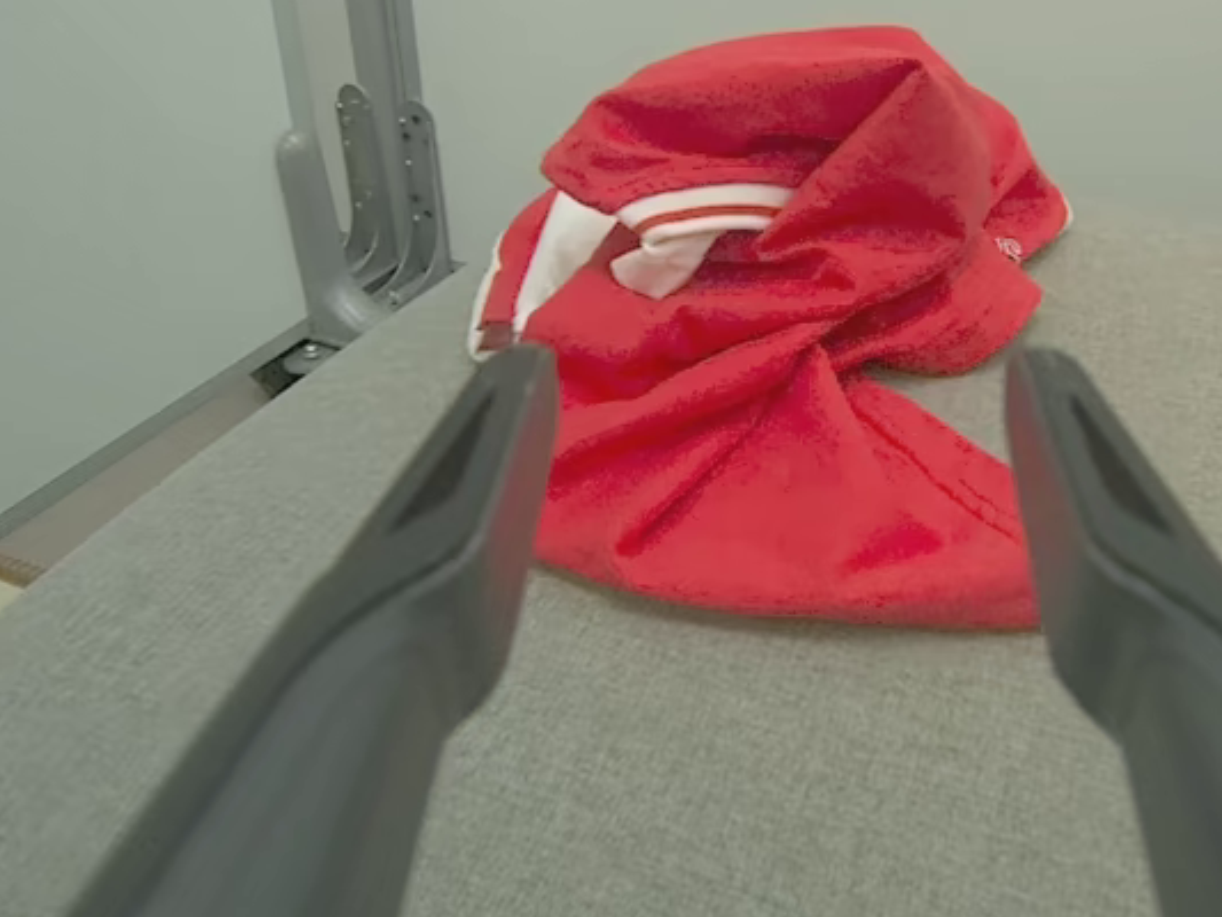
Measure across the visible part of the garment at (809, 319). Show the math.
Actual span ≈ 19.0 cm
Edges: (481, 293), (1013, 336)
Apparent span = sqrt((1013 - 481)^2 + (336 - 293)^2) = 534 px
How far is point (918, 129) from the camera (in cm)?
33.6
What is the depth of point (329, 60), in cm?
93.1
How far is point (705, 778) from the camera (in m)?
0.245
